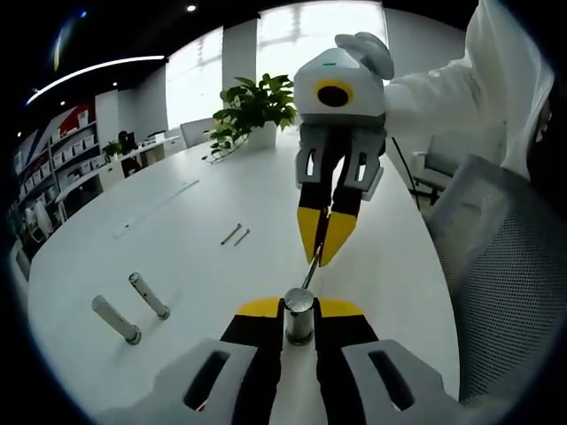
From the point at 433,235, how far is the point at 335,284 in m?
0.22

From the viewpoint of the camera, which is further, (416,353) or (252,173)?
(252,173)

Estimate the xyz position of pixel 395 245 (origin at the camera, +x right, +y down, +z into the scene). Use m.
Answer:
(0.148, 0.044, 0.247)

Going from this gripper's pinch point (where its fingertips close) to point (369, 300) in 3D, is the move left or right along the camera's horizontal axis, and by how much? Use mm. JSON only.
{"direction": "right", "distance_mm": 76}

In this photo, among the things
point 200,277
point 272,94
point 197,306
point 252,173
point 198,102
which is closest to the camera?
point 197,306

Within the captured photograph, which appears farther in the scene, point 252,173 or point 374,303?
point 252,173

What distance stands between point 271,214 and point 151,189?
46.2 centimetres

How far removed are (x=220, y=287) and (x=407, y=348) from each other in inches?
8.30

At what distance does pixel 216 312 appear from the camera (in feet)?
0.54

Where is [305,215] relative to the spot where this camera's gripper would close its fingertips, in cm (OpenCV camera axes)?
(0.5, -5.9, 4.0)

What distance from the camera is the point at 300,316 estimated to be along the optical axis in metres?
0.11

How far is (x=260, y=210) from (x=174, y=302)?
21.9cm

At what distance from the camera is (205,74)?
2.34 meters

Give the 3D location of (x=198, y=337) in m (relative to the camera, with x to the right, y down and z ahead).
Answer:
(-0.094, 0.119, 0.136)

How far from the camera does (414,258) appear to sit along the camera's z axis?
222 mm

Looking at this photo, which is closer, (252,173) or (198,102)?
(252,173)

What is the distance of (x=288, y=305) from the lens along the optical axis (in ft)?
0.37

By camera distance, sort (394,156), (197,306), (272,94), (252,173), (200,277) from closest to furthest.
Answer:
1. (197,306)
2. (200,277)
3. (252,173)
4. (272,94)
5. (394,156)

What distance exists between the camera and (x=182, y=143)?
2648mm

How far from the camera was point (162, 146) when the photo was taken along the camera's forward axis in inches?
94.94

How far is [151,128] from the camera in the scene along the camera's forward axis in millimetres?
3309

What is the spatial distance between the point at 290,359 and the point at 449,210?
0.33 m

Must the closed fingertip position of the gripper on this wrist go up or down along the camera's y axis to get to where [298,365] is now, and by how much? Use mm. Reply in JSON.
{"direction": "down", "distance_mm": 68}

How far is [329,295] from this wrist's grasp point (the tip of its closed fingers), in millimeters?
82

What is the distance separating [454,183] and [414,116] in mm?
166

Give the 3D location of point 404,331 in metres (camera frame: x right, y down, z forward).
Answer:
(0.108, 0.115, 0.136)

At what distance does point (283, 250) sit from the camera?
0.817ft
